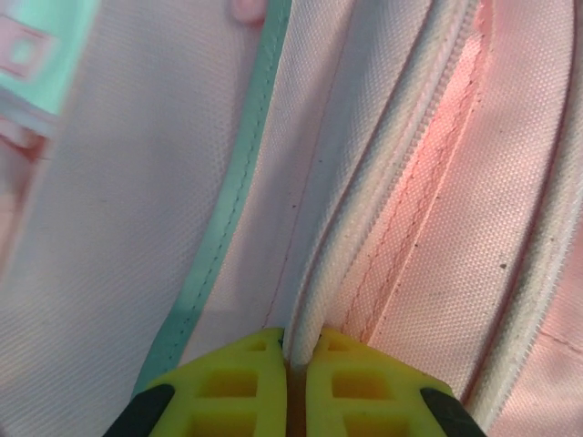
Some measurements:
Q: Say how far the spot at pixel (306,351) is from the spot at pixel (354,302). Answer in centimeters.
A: Close to 2.1 centimeters.
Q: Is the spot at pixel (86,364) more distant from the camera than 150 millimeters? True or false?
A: false
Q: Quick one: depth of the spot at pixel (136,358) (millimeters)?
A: 115 millimeters, roughly.
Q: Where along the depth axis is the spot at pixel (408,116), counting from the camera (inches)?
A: Estimated at 3.0 inches.
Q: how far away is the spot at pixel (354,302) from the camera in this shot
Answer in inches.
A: Estimated at 3.5 inches.
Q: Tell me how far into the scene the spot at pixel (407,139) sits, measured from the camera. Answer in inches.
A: It's roughly 3.0 inches from the lens.
